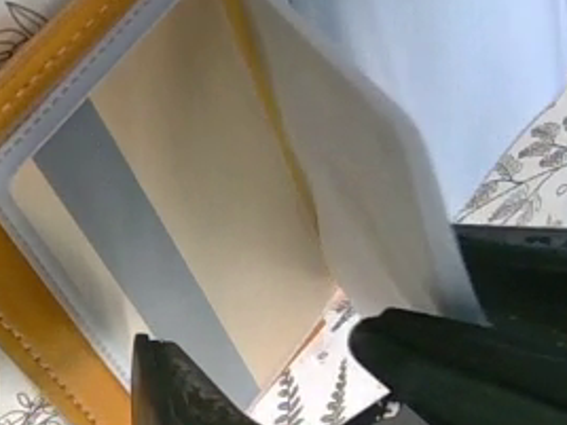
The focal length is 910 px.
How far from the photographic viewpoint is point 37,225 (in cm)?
13.3

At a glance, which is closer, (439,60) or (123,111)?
(123,111)

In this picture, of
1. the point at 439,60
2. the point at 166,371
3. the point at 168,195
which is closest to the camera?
the point at 166,371

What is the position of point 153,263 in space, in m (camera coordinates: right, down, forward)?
(-0.023, 0.009, 0.155)

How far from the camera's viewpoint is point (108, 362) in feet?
0.51

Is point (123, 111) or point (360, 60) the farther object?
point (360, 60)

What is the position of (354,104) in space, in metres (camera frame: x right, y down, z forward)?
(0.010, -0.017, 0.153)

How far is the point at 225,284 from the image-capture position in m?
0.17

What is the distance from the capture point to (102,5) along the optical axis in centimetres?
13.2

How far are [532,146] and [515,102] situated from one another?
0.04m

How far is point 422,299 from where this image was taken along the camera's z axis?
155 mm

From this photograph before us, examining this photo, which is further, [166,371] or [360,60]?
[360,60]

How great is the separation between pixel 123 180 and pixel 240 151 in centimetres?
2.6

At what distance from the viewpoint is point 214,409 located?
0.11 m

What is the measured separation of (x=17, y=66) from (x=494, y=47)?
0.372 feet

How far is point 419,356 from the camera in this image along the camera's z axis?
13.3 centimetres

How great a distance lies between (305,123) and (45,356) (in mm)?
61

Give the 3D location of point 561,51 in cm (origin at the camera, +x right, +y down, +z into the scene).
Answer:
(6.1, -3.7, 22.8)

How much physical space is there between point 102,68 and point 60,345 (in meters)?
0.05

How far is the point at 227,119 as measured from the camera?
15.8cm

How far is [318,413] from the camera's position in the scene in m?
0.23

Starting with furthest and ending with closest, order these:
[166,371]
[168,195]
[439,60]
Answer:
1. [439,60]
2. [168,195]
3. [166,371]
